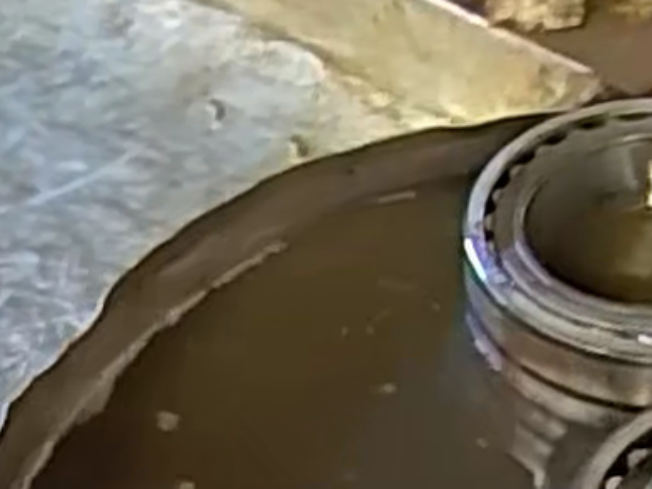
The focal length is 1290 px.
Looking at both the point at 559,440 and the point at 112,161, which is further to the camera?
the point at 112,161

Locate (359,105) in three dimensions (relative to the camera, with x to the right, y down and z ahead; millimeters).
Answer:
(25, -104, 967)

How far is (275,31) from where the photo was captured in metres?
1.029

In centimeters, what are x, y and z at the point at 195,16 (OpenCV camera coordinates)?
(-10.7, -18.8, 105.4)

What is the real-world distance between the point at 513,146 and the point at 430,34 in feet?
1.027

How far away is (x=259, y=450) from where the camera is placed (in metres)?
0.533

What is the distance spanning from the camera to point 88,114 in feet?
3.269

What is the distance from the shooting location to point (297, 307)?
59.8 cm

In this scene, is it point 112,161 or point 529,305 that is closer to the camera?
point 529,305

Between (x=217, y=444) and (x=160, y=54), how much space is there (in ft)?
1.809

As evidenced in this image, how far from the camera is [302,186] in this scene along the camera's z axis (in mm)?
601

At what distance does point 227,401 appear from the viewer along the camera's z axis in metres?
0.550

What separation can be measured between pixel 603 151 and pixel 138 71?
504 millimetres

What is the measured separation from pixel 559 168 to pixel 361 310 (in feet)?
0.371

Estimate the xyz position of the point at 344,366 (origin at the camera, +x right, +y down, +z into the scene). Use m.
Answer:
(0.008, 0.053, 0.567)

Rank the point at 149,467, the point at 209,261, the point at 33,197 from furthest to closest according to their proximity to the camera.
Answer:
the point at 33,197 → the point at 209,261 → the point at 149,467

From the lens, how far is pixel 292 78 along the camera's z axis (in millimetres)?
1002

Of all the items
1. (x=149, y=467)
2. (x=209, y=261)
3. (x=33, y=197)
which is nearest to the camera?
(x=149, y=467)

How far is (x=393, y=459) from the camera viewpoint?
530 mm

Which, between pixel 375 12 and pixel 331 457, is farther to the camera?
pixel 375 12

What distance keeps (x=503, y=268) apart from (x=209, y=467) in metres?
0.150

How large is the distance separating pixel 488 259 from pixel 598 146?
9.1 cm

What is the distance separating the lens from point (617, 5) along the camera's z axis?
1053 mm
